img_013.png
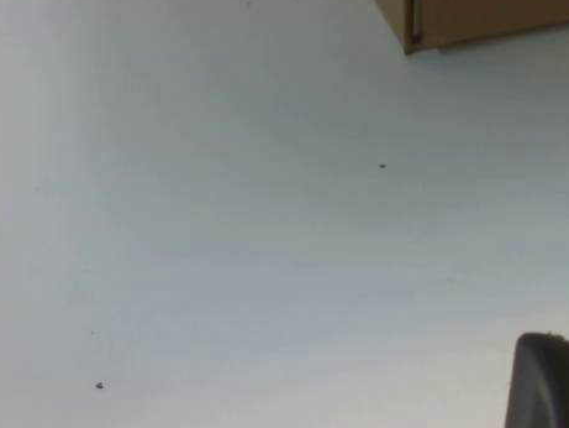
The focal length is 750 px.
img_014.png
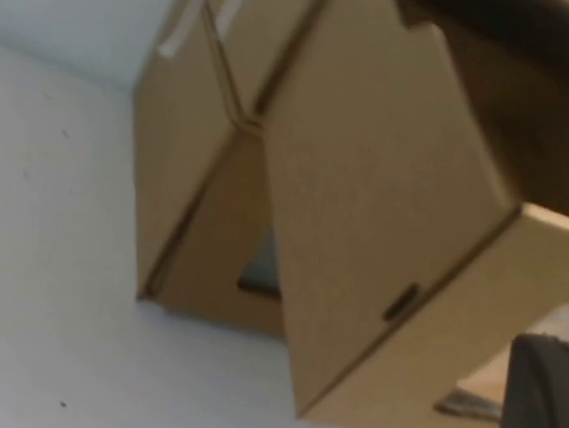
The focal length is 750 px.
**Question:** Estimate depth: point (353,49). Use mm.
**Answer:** about 343 millimeters

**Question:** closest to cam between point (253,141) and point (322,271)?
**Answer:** point (322,271)

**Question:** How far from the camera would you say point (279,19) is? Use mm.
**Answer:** about 431 millimeters

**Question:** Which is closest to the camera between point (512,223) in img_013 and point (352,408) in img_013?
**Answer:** point (352,408) in img_013

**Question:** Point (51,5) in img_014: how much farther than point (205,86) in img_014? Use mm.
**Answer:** about 173 millimeters

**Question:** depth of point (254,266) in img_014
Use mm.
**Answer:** about 471 millimeters

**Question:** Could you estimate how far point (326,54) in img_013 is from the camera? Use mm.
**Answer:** about 461 millimeters

